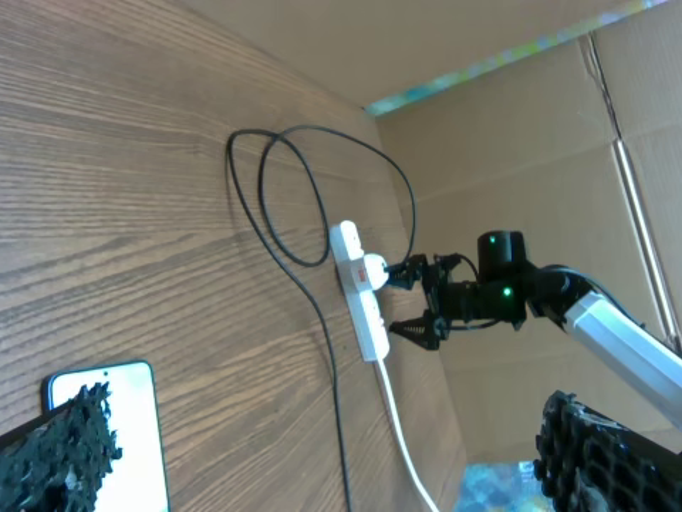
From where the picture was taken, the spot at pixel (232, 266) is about 456mm away.
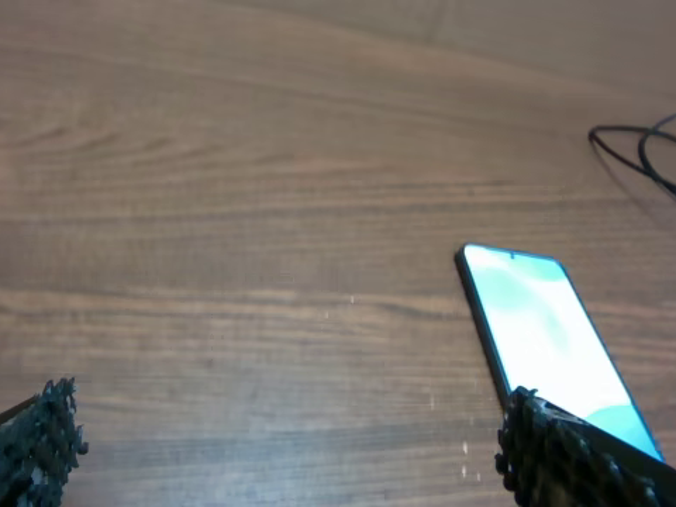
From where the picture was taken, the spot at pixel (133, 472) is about 158mm away.
